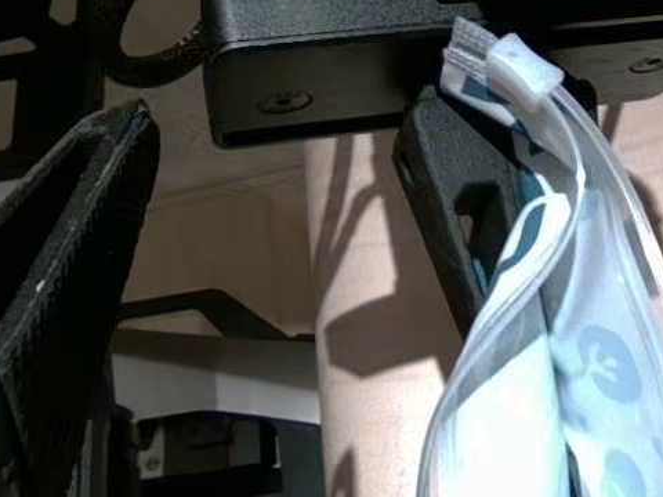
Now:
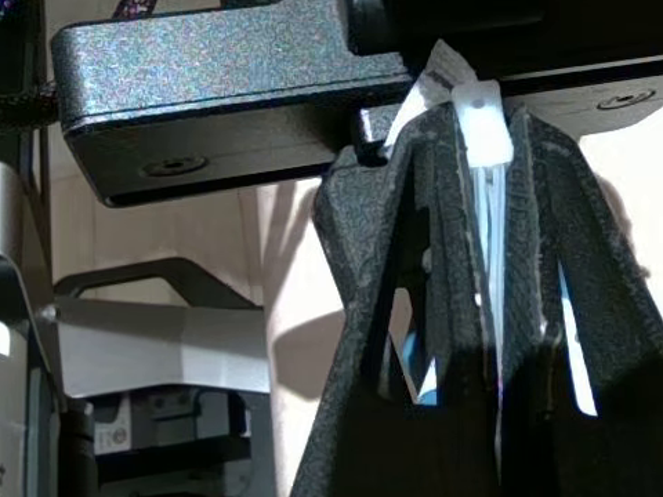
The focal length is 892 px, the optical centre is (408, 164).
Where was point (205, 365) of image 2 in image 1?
[238, 392]
